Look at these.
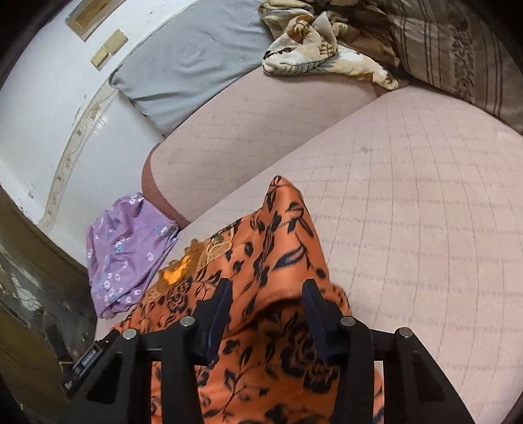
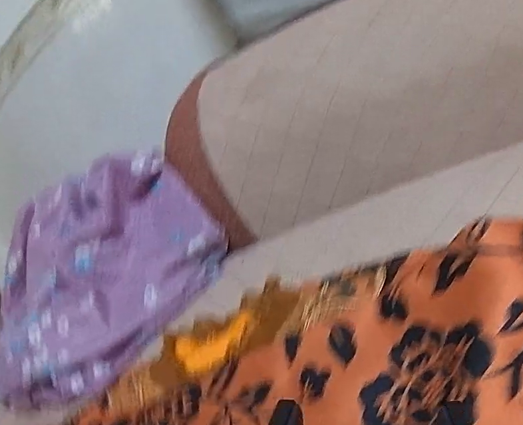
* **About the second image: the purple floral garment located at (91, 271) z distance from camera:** 0.479 m
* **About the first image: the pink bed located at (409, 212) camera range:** 0.166 m
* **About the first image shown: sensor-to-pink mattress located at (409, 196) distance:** 0.175 m
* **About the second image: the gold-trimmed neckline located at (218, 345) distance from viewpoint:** 0.303 m
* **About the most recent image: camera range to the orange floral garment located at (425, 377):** 0.159 m
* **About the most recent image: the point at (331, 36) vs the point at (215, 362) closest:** the point at (215, 362)
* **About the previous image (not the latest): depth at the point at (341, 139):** 0.322 m
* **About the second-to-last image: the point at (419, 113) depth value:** 0.232 m
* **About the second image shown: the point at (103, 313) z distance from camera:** 0.451 m
